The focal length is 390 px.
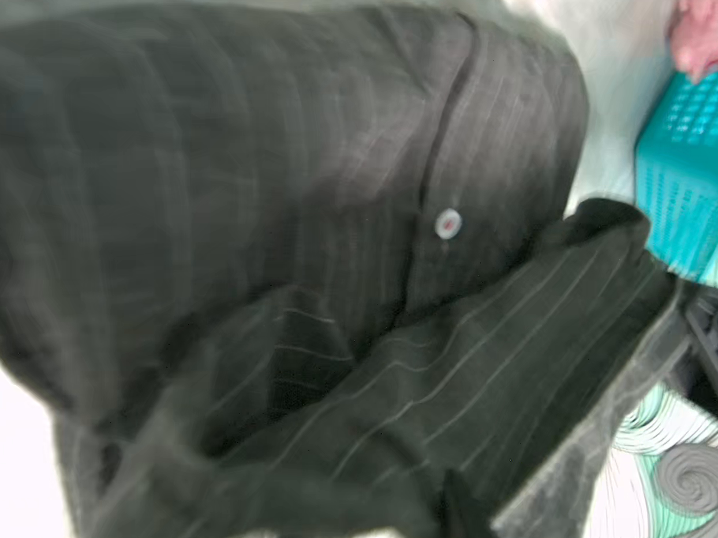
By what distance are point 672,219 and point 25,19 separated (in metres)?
0.558

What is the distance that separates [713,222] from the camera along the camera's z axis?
0.362 metres

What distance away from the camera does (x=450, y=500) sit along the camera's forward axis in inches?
3.19

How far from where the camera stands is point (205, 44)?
8.5cm

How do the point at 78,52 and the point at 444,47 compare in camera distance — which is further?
the point at 444,47

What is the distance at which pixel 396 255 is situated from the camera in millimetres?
153

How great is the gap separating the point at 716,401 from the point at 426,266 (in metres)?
0.189

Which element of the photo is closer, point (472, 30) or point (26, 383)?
point (26, 383)

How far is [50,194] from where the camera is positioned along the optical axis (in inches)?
2.93

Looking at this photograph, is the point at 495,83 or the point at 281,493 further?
the point at 495,83

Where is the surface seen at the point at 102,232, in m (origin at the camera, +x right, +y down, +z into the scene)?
(-0.051, -0.007, 0.082)

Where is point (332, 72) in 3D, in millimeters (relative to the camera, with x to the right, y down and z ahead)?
(-7, -49, 104)

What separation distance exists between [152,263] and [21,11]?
4.8cm

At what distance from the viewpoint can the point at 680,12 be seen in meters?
0.303

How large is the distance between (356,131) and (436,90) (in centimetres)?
4.0

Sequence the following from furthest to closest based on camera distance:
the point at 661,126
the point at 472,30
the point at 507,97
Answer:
the point at 661,126, the point at 507,97, the point at 472,30

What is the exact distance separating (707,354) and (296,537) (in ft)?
0.742

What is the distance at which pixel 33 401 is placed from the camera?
103mm

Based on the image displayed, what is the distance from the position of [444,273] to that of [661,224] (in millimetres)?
456

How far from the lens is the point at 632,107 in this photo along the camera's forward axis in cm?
33.0

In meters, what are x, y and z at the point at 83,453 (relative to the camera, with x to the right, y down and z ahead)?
(-0.070, 0.044, 0.105)

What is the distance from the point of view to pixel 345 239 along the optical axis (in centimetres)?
13.2

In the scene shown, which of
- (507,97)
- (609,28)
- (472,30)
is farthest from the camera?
(609,28)
